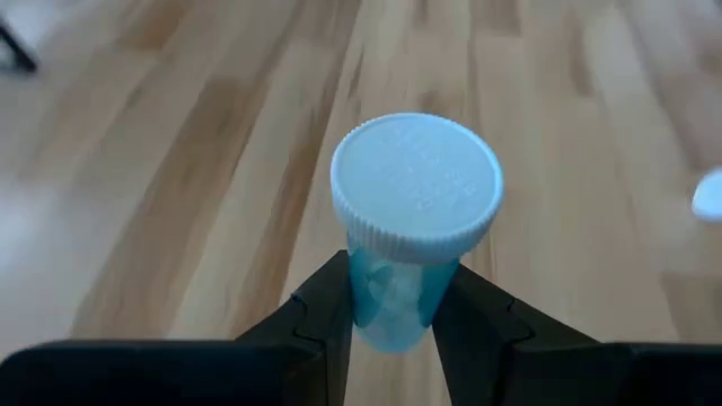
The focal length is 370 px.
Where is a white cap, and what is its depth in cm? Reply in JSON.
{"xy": [417, 176], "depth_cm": 6.1}
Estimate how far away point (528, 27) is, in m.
0.293
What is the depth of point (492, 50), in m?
0.275
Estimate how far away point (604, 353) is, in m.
0.040
